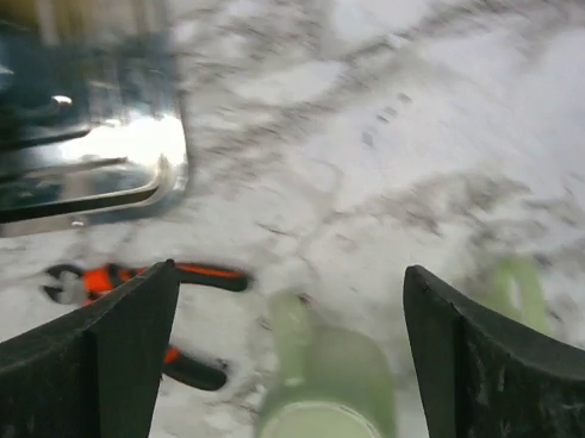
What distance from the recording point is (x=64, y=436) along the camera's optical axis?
84 mm

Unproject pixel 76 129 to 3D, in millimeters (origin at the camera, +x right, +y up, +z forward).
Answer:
(-157, 65, 343)

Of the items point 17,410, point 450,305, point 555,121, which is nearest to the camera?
point 17,410

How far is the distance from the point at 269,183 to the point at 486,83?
158mm

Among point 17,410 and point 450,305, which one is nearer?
point 17,410

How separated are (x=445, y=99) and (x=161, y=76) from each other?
0.190 meters

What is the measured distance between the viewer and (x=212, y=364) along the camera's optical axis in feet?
1.158

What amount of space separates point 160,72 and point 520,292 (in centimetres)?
26.8

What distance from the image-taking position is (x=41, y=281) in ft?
1.202

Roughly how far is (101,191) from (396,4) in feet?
0.798

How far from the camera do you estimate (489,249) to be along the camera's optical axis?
1.016 feet

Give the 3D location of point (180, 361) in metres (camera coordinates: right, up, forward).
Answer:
(-0.081, -0.104, 0.342)

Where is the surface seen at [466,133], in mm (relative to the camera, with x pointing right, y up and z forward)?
(114, 56, 302)

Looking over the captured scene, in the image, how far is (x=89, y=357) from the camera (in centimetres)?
9.4

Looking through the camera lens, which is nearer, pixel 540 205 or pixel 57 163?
pixel 540 205

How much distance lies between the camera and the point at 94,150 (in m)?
0.343

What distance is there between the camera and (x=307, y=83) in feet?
1.030

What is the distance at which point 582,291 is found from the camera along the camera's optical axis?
304 mm

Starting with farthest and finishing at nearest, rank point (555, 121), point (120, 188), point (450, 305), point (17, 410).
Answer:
point (120, 188), point (555, 121), point (450, 305), point (17, 410)

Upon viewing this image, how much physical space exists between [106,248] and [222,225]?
0.092m

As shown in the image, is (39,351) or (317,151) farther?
(317,151)

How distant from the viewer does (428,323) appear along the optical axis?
12.5 centimetres

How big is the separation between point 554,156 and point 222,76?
0.227 meters
